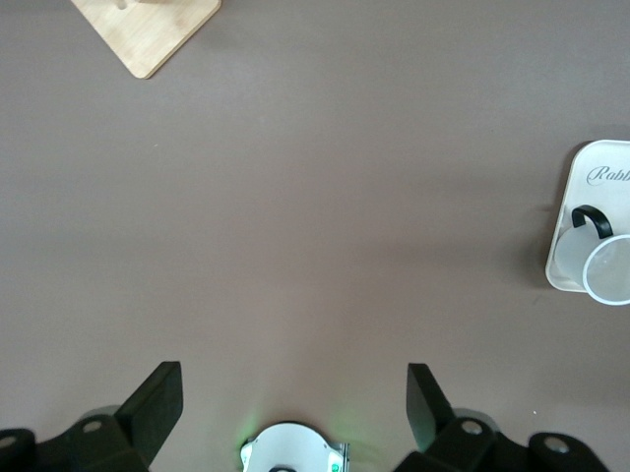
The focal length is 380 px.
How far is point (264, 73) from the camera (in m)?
0.526
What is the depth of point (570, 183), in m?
0.529
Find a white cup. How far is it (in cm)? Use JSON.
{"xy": [602, 277], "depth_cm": 55.3}
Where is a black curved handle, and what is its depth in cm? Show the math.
Pixel: (585, 210)
Edge pixels: (572, 211), (611, 229)
Apparent size = sqrt((611 - 572)**2 + (229 - 211)**2) = 43 px
Actual size ~ 5.5 cm
Depth = focal length * actual size / apparent size = 380 * 5.5 / 43 = 48.6 cm
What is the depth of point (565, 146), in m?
0.524
